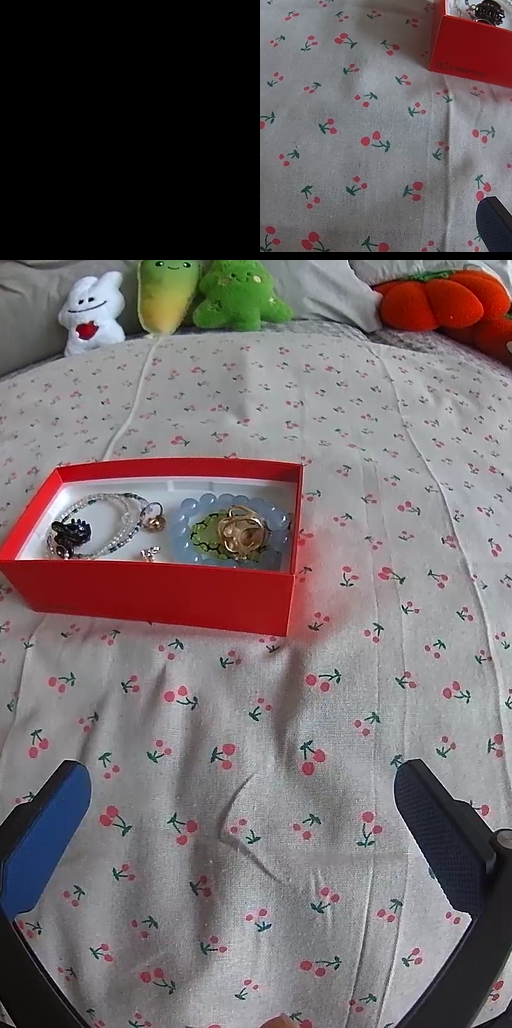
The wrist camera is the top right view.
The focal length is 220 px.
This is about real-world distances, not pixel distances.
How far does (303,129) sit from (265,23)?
4.80 inches

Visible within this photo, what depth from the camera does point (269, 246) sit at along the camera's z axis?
138mm

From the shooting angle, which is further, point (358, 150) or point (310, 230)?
point (358, 150)

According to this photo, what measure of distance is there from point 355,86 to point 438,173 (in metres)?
0.083

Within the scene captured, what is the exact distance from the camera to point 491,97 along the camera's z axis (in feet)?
0.627

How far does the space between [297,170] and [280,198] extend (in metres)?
0.022

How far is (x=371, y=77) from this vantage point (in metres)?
0.188

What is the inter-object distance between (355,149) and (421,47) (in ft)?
0.336

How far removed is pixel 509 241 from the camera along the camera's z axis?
0.080m

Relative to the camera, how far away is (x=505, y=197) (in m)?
0.158

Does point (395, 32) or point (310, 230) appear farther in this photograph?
point (395, 32)

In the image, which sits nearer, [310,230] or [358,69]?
[310,230]

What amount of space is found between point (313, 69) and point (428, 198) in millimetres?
123

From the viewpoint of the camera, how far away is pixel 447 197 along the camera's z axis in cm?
15.6

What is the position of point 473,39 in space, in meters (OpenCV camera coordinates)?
(0.057, -0.055, 0.156)

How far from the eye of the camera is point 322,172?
0.527 ft

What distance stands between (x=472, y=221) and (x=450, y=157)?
0.145 feet

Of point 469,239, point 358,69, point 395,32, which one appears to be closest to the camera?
point 469,239

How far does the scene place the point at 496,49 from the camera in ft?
0.517

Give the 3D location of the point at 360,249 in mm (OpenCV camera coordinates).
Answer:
(-14, 72, 140)

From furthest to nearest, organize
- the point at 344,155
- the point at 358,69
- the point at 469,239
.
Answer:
the point at 358,69, the point at 344,155, the point at 469,239

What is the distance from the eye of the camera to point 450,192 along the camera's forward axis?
0.158 meters

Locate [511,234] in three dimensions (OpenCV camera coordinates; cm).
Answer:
(4.5, 3.9, 8.0)
